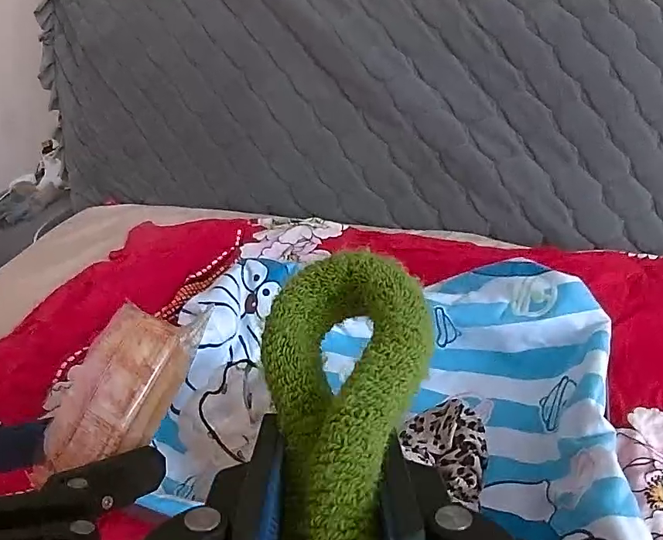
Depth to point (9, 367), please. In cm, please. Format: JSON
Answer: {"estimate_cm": 35.2}
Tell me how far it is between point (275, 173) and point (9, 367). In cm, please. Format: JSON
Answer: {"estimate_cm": 41.0}
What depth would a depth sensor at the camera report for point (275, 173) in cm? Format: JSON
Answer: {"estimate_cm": 62.7}
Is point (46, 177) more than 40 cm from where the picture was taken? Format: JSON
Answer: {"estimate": true}
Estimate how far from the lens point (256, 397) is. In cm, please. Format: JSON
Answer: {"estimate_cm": 27.1}
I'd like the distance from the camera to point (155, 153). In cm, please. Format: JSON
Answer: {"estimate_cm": 67.4}
